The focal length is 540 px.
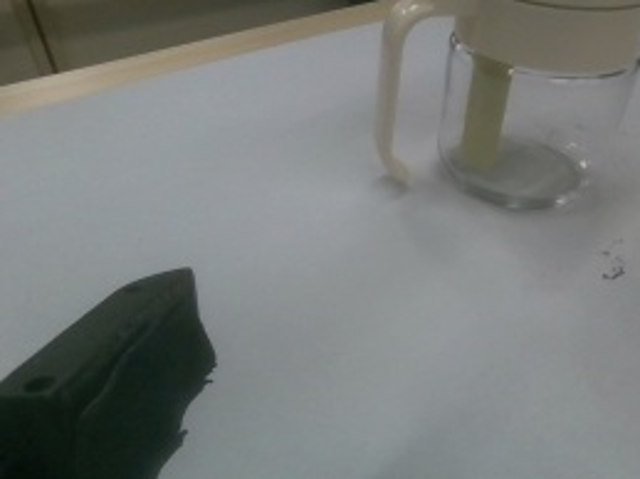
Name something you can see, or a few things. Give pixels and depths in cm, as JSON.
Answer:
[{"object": "jar", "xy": [525, 77], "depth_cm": 20.9}]

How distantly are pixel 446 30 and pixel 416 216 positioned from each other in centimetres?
25.8

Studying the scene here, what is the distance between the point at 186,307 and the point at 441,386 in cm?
11.5

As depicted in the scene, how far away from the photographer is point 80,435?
6.3 centimetres

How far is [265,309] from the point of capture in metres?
0.208

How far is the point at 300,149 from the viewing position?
0.979ft

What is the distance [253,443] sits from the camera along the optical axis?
0.542 feet

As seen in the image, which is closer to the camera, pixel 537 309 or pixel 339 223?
pixel 537 309

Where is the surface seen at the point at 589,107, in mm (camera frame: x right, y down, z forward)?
(113, -56, 214)

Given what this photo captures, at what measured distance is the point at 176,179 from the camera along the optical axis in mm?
278

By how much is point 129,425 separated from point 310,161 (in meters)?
0.226

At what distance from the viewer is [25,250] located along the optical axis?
24.0 cm

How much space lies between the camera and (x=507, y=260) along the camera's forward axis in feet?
0.734

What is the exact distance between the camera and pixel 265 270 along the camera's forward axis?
225 millimetres

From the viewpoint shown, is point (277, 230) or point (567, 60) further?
point (277, 230)

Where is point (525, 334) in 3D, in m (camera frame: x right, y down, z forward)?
(0.077, 0.036, 0.192)

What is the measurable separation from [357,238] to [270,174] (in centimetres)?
6.7

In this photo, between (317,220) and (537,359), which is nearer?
(537,359)
